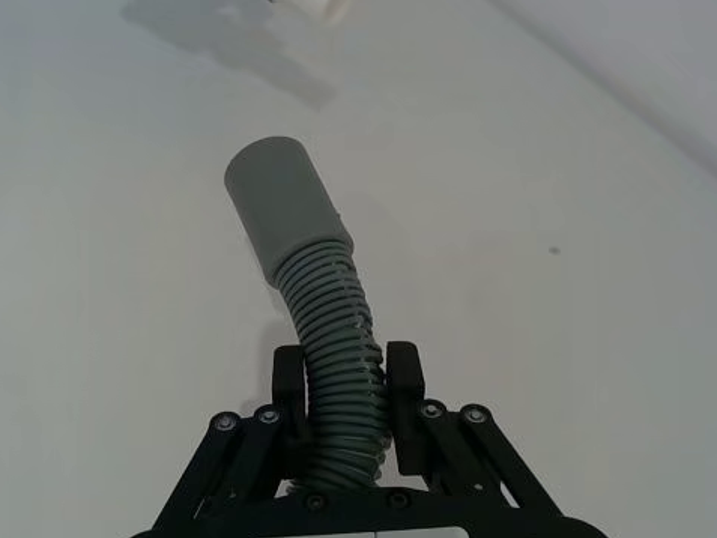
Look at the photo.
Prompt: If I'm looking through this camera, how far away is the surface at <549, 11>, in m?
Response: Approximately 0.414m.

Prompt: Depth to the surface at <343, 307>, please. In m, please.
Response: Approximately 0.163m.

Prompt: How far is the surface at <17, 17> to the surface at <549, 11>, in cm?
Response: Approximately 34.4cm.

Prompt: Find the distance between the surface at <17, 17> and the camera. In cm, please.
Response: Approximately 35.8cm.

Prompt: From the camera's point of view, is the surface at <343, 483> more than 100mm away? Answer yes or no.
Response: Yes.

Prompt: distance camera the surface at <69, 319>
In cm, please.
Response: Approximately 23.9cm.

